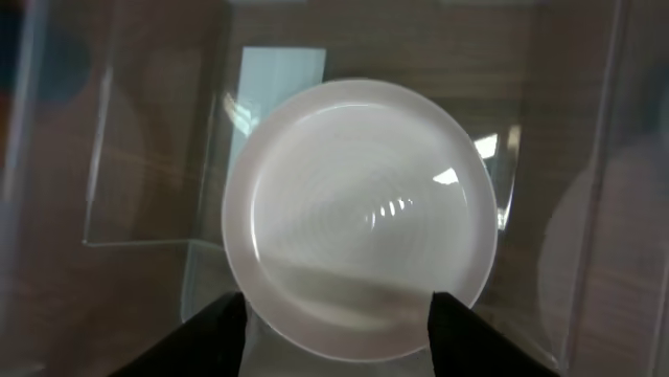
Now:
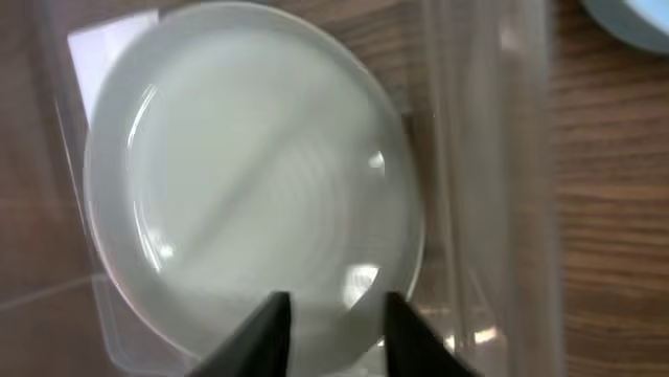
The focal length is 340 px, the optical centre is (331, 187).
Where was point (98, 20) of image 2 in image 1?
[272, 44]
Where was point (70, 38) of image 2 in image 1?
[245, 49]
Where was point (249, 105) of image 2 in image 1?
[388, 141]
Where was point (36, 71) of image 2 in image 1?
[204, 67]
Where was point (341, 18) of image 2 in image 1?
[472, 97]
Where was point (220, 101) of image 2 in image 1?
[365, 132]
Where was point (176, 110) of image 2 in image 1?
[326, 129]
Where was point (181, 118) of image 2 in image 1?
[327, 136]
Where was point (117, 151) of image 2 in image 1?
[268, 147]
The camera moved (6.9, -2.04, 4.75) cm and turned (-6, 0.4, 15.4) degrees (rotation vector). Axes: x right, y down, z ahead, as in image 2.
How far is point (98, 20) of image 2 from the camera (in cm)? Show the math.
Match in image 1: (272, 44)
Lens distortion: small
With the camera's turn undone = (272, 44) rotated by (6, -0.4, -15.4) degrees = (224, 23)
Shift in x = 224 - 98 = 126 px
Pixels from centre = 224 - 331 = -107 px
Depth = (focal length × move right - pixels from centre × move ahead) / shift = (340 × 6.9 - (-107) × 4.75) / 126 = (2346 - (-508.25)) / 126 = 2854.25 / 126 = 22.7 cm
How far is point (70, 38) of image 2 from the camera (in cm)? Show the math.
Match in image 1: (245, 49)
Lens distortion: small
With the camera's turn undone = (245, 49) rotated by (6, -0.4, -15.4) degrees = (198, 36)
Shift in x = 198 - 70 = 128 px
Pixels from centre = 198 - 331 = -133 px
Depth = (focal length × move right - pixels from centre × move ahead) / shift = (340 × 6.9 - (-133) × 4.75) / 128 = (2346 - (-631.75)) / 128 = 2977.75 / 128 = 23.3 cm
